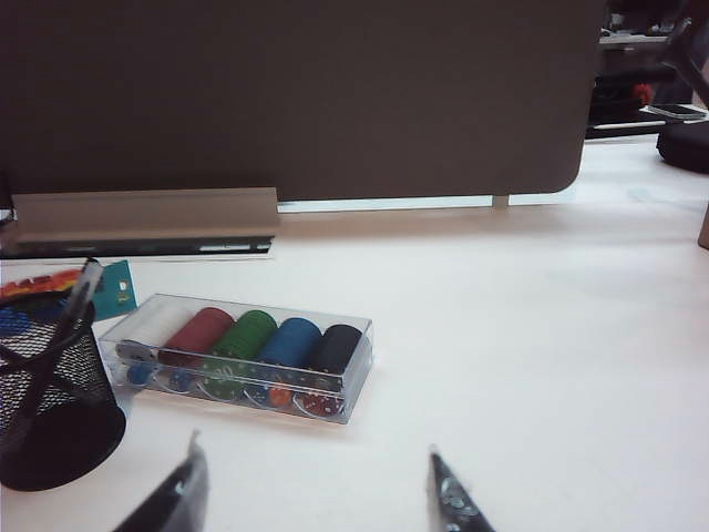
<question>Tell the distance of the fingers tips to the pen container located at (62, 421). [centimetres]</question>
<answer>The gap is 29.5 centimetres.</answer>
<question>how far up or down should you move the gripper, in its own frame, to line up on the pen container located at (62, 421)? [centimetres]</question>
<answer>You'd move 17.1 centimetres down.</answer>
